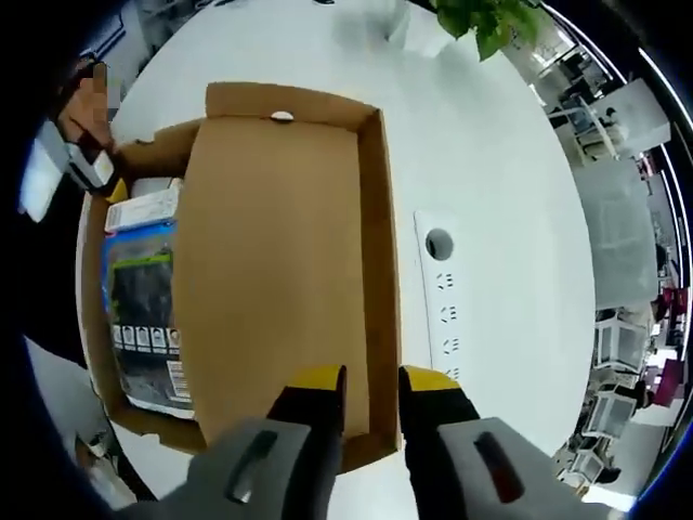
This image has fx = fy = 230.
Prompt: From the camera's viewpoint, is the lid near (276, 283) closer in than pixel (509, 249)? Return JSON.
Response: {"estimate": true}

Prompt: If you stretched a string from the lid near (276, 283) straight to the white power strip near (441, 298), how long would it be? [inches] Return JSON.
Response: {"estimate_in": 7.7}

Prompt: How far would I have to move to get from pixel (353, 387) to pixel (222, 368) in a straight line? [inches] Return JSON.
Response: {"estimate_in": 4.3}

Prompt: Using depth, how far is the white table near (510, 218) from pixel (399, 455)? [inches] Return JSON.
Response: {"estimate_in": 15.8}

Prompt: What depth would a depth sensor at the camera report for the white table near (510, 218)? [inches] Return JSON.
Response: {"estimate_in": 12.3}

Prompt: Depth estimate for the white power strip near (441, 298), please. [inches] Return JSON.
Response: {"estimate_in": 10.5}

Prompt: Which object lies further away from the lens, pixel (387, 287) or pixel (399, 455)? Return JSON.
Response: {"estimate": "pixel (399, 455)"}

